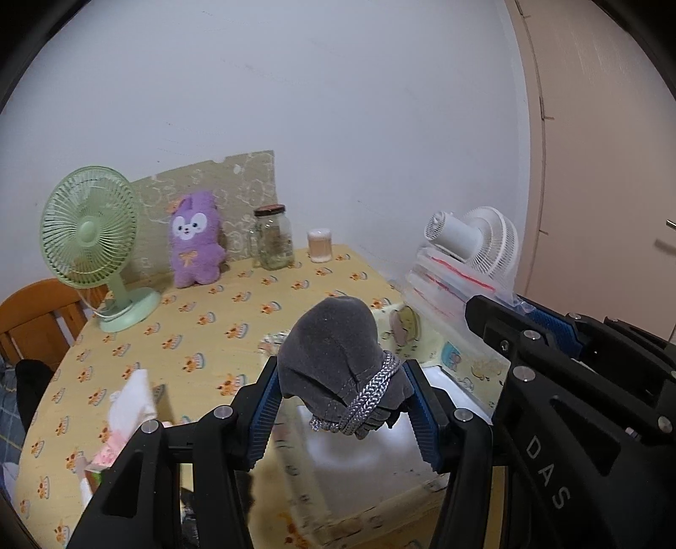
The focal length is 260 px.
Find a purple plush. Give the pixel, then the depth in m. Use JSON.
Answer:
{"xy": [196, 245], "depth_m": 0.507}

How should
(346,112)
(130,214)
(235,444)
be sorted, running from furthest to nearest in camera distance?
(346,112), (130,214), (235,444)

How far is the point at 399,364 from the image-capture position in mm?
96

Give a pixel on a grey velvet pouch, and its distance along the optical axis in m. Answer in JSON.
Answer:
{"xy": [338, 351], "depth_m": 0.091}

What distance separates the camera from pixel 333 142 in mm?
605

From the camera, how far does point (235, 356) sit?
32.6cm

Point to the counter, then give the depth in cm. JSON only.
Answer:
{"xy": [211, 320], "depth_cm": 40.6}

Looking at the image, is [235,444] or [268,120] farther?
[268,120]

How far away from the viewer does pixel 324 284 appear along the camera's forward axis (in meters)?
0.502

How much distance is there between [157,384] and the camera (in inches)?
10.64

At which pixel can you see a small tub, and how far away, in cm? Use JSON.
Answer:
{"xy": [320, 246], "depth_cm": 59.4}

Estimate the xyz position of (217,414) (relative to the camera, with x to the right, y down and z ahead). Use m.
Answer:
(-0.039, 0.038, 0.071)

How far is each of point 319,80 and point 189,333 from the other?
0.669 meters

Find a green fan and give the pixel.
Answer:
(91, 240)

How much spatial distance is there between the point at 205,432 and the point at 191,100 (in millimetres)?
716

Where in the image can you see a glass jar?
(273, 238)

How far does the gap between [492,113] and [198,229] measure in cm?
106.5

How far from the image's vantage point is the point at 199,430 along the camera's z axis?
6.2 centimetres

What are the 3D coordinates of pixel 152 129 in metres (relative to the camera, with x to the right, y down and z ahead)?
(-0.469, -0.416, 0.417)

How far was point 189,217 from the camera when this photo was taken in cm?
50.6

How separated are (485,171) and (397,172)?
0.400 m

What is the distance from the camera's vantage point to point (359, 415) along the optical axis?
8.5cm

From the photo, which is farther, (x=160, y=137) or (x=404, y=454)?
(x=160, y=137)
